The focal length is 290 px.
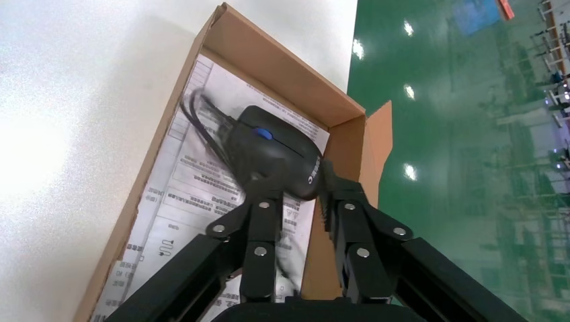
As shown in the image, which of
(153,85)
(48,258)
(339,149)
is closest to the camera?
(48,258)

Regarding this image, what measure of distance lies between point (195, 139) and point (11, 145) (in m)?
0.113

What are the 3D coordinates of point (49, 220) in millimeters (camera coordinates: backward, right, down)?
(-180, -147, 35)

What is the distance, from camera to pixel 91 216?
193 mm

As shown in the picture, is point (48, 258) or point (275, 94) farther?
point (275, 94)

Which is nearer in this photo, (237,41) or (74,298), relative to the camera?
(74,298)

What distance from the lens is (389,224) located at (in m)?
0.103

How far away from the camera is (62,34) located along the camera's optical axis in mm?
202

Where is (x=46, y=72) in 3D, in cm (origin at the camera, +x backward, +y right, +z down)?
(-19.3, -16.0, -6.2)

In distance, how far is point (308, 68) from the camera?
10.00 inches

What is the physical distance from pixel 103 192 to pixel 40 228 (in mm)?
39

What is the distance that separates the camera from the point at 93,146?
7.92 inches

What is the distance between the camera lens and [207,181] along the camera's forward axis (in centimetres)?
23.9

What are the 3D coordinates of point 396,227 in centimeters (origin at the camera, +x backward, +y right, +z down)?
(-10.2, 3.8, 2.2)

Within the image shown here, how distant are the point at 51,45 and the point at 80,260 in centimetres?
14.6

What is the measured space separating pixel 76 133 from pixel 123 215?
6.4 centimetres

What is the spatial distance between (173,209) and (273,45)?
0.495 feet

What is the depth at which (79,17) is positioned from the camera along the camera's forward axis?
0.690 feet

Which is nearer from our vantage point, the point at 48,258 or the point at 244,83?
the point at 48,258

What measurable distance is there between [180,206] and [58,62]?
129mm

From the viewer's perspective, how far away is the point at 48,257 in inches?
6.97

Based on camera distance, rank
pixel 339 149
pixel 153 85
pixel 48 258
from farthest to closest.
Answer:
pixel 339 149, pixel 153 85, pixel 48 258

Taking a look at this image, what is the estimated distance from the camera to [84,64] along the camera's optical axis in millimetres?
207
